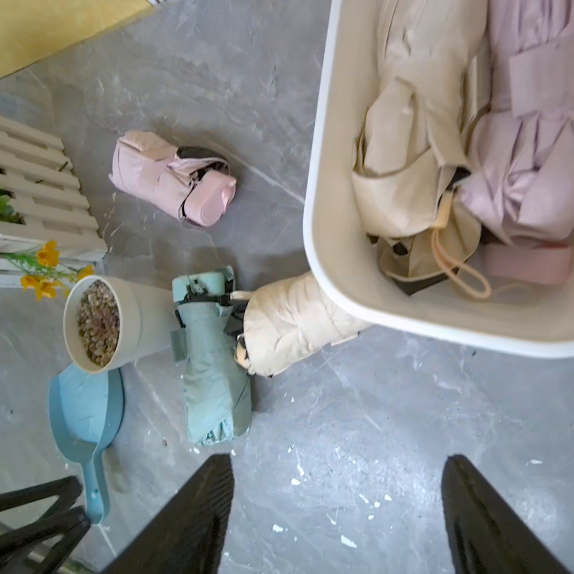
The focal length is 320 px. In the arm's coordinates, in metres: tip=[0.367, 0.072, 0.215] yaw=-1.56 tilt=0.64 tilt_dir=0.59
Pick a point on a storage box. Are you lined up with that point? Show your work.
Storage box: pixel (482, 342)
Where the gripper would land, going straight down: (422, 364)
Error right in the image ≈ 0.043 m
Error up in the image ≈ 0.032 m
Image right, in the arm's axes = (cos(yaw), sin(yaw)) = (cos(-1.56), sin(-1.56)) = (0.011, -1.000)
Image up, in the arm's axes = (-sin(yaw), cos(yaw)) = (1.000, 0.011)
Move = error right × image right + error up × image up = 0.043 × (0.011, -1.000) + 0.032 × (1.000, 0.011) = (0.032, -0.043) m
Target = tip + move = (0.367, 0.072) + (0.032, -0.043) = (0.399, 0.029) m
Length of the move = √(0.032² + (-0.043)²) = 0.054 m
Lined up (within 0.02 m)? 0.054 ≥ 0.02, so no
